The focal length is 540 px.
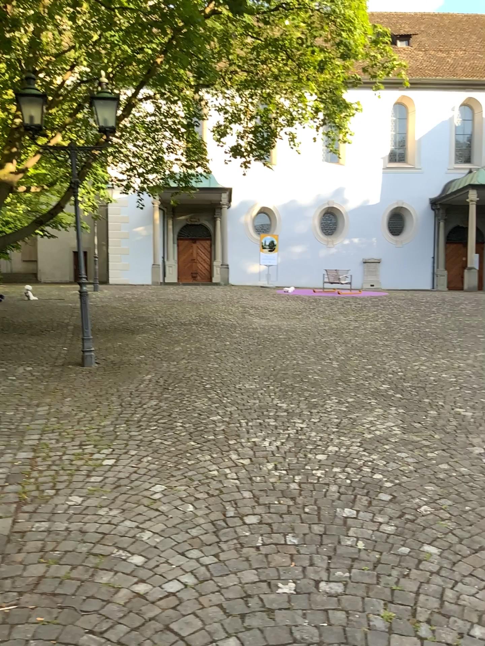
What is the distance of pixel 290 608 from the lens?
2086 mm

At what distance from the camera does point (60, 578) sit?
2.30 metres

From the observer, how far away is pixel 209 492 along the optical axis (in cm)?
312

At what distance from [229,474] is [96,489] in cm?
81

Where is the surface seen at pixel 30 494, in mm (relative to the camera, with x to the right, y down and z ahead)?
(-1228, 1040, 3137)

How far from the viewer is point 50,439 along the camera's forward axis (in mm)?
4098

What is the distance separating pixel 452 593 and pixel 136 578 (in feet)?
4.25

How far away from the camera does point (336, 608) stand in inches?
81.9

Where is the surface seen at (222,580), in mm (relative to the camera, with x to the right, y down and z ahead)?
(-81, 1112, 2266)

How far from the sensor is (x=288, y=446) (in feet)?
12.7

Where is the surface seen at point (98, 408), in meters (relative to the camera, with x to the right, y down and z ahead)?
(-1.30, 0.85, 4.91)

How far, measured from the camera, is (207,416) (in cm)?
465

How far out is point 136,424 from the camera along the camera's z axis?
4.47 meters

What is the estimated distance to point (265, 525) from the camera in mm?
2727
